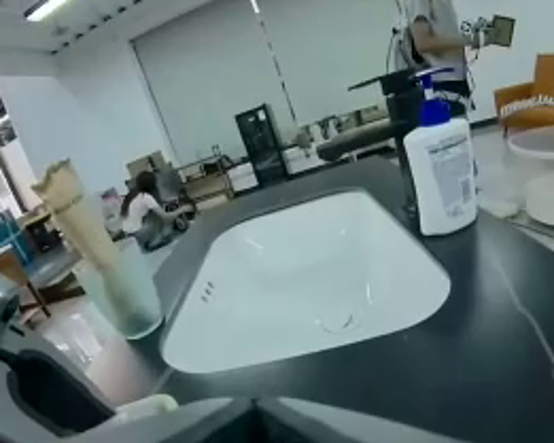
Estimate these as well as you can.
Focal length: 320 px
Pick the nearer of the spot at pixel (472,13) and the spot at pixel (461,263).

The spot at pixel (461,263), by the look of it.

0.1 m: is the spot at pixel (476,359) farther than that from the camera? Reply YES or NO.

YES

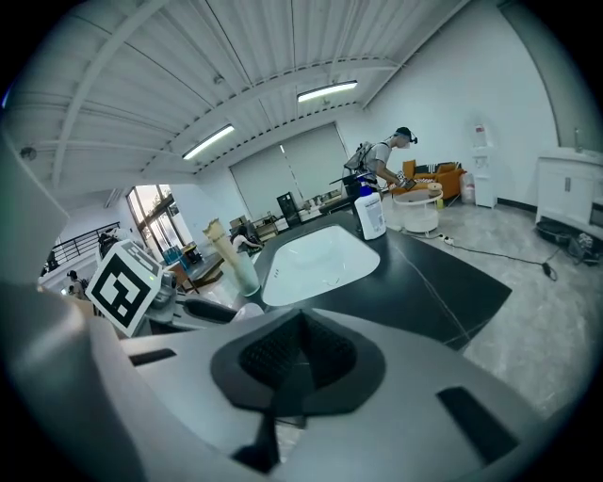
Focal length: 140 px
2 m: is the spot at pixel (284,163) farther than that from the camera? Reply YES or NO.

YES

